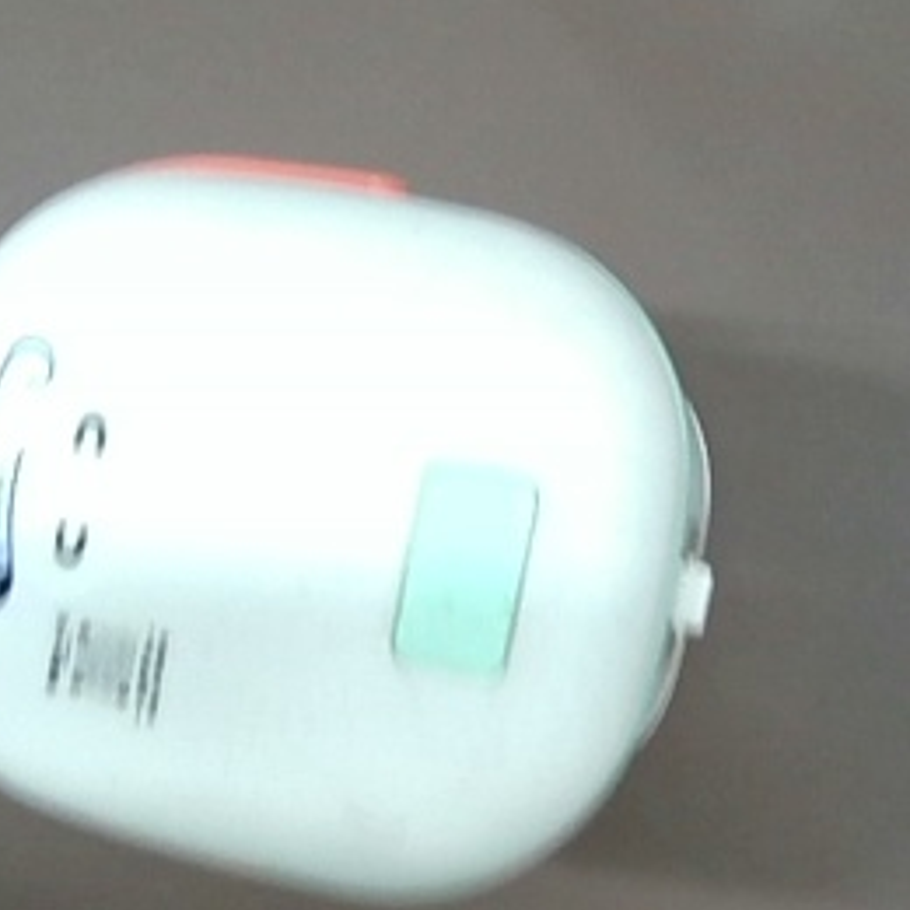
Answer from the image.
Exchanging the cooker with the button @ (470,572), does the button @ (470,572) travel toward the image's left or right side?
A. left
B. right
A.
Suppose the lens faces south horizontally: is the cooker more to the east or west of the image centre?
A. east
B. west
A.
